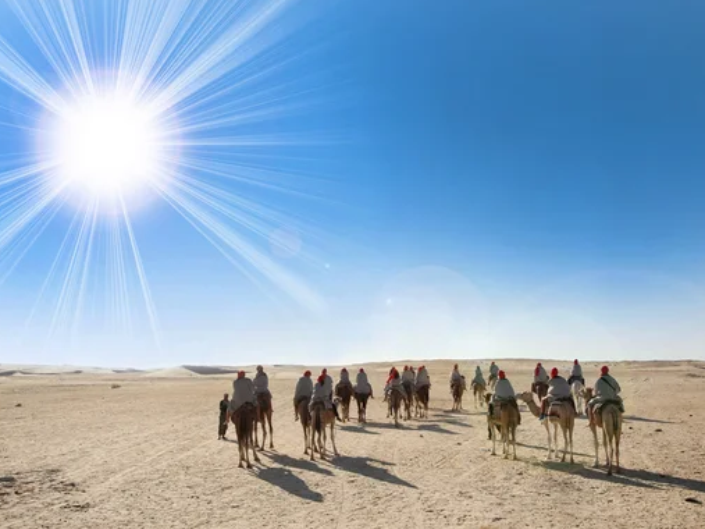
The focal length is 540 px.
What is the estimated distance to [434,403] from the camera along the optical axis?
38.0 metres

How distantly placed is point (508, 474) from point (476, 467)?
118 cm

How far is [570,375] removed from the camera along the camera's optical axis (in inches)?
1146

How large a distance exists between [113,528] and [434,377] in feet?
210

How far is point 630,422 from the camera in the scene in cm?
2595

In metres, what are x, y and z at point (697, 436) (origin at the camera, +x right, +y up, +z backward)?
(13.10, -6.56, -21.19)

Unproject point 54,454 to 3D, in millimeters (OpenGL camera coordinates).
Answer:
(-10392, -6643, -18450)

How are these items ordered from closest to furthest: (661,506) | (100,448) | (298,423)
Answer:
(661,506), (100,448), (298,423)

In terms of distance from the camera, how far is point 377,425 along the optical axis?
1049 inches

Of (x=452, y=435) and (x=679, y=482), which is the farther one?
(x=452, y=435)

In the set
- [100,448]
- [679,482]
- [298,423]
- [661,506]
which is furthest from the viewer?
[298,423]

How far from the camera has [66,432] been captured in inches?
950

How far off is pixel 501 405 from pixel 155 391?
44770mm

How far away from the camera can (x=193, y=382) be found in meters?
74.4

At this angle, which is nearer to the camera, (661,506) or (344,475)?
(661,506)

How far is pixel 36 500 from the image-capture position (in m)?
12.5

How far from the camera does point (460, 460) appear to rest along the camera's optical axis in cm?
1719

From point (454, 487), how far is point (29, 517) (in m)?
9.71

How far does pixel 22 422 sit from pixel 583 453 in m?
26.6

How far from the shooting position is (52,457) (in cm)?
1788

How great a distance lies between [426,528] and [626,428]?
17163 mm

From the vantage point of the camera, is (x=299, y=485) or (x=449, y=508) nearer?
(x=449, y=508)

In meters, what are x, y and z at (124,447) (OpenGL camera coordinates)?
(-8.64, -6.94, -20.12)
